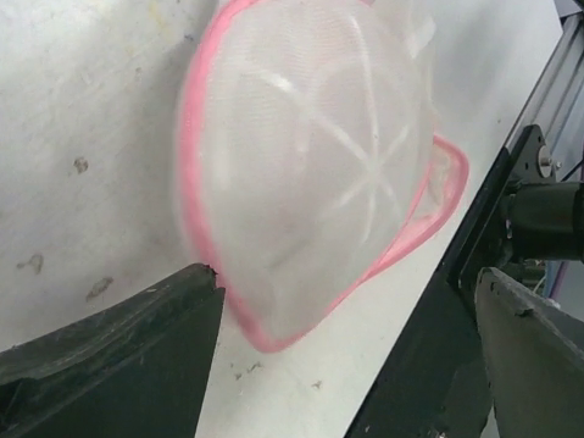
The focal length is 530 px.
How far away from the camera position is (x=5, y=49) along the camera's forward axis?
18.4 cm

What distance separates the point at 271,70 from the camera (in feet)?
0.595

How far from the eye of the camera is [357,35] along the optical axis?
0.211 metres

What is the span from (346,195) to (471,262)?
201 mm

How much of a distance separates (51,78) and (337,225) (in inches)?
4.42

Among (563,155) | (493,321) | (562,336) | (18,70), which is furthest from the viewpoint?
(563,155)

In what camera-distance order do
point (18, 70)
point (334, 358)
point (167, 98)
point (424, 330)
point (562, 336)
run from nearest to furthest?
point (562, 336) < point (18, 70) < point (167, 98) < point (334, 358) < point (424, 330)

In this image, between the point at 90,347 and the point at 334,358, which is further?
the point at 334,358

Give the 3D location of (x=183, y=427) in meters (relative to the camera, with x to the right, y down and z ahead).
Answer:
(-0.024, 0.047, 0.124)

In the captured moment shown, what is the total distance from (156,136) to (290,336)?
0.095m

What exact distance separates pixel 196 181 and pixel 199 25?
0.333 ft

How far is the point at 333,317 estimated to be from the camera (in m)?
0.283

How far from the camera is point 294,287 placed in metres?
0.197

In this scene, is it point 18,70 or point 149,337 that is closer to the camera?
point 149,337

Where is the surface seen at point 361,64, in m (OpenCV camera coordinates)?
(0.028, -0.062, 0.210)

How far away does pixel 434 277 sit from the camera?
350mm

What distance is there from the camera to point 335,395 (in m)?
0.283

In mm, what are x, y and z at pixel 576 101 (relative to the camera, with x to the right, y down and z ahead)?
(312, -129, 542)

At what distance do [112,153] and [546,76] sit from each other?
43.8 centimetres

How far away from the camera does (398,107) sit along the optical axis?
0.736 ft

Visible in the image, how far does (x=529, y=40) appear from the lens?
463 mm

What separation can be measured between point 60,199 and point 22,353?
11.3 cm

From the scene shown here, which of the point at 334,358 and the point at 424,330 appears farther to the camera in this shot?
the point at 424,330
